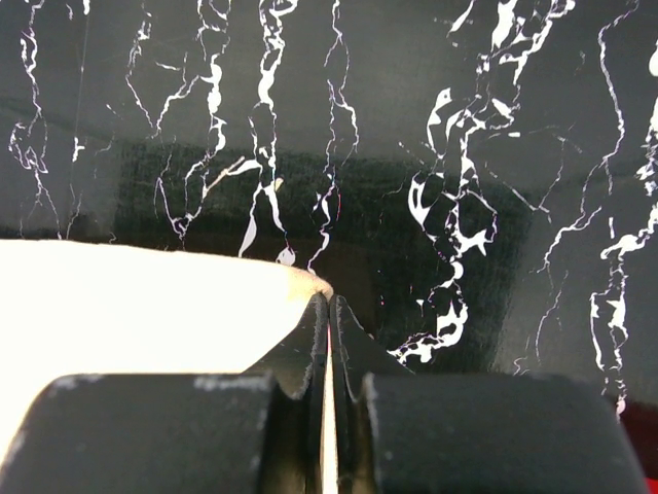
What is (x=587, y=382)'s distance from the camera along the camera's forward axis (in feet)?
0.750

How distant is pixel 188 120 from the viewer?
254 mm

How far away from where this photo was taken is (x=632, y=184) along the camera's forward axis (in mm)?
219

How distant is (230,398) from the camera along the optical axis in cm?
3.3

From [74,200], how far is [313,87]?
0.176 metres

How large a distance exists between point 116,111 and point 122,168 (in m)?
0.037

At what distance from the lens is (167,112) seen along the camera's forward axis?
25.5 centimetres

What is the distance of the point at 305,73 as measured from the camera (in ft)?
0.791

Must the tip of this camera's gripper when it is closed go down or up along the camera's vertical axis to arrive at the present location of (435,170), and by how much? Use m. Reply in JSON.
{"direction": "up", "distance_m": 0.066}

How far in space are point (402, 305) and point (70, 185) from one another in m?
0.233

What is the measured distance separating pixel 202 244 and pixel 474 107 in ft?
0.604

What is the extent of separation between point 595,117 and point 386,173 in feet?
0.388

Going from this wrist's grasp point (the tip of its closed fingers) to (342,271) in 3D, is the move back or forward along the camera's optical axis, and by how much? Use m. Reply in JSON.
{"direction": "forward", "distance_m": 0.096}

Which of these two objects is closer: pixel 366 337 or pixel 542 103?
pixel 366 337

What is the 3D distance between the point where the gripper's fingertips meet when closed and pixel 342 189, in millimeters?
109

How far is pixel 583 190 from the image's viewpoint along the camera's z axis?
223mm

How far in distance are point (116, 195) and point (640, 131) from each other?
0.315m

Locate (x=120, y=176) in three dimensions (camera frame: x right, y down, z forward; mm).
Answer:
(-139, -49, 263)

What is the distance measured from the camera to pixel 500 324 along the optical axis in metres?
0.234

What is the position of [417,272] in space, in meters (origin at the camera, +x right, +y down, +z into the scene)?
(0.050, 0.012, 0.239)

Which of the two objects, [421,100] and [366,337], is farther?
[421,100]

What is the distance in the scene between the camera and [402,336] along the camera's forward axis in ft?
0.795

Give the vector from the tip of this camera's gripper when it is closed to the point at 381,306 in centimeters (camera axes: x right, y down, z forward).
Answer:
(3.1, 1.4, 9.4)

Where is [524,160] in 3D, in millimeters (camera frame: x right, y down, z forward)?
(108, -52, 226)

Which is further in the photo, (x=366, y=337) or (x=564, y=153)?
(x=564, y=153)
